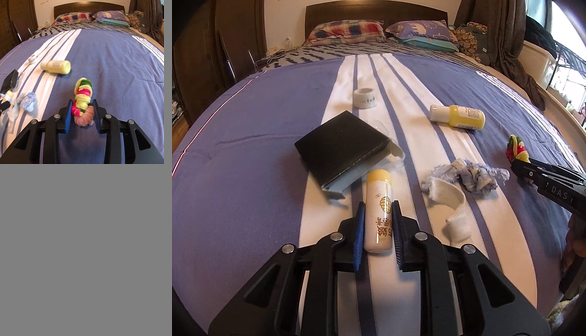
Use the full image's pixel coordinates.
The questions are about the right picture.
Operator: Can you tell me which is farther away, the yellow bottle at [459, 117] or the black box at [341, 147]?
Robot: The yellow bottle is further.
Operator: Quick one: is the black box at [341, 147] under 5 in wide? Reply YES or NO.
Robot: YES
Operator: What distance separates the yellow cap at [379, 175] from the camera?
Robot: The yellow cap at [379, 175] sits about 12.7 cm away.
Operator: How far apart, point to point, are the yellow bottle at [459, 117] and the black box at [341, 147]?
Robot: Somewhere around 15.6 cm.
